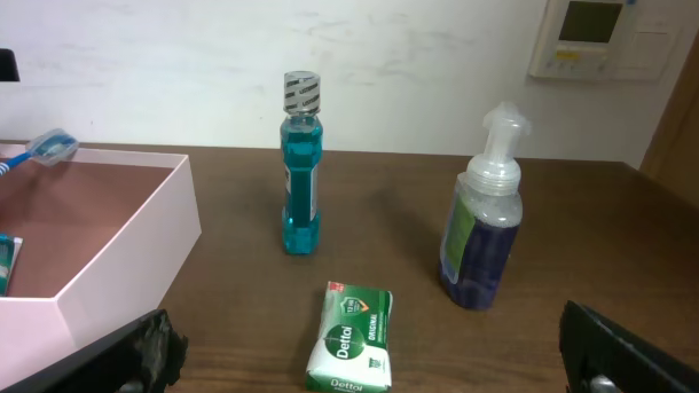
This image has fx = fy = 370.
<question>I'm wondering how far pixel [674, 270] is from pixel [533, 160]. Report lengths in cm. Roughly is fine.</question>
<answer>About 29 centimeters</answer>
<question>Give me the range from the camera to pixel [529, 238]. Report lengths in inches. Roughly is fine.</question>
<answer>About 17 inches</answer>
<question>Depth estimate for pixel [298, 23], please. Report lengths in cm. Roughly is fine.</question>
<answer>About 53 centimeters</answer>
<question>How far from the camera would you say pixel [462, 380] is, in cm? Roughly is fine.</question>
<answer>About 27 centimeters</answer>
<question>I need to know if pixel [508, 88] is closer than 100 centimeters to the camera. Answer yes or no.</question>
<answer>Yes</answer>
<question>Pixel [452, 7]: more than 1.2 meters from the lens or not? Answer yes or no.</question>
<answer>No</answer>
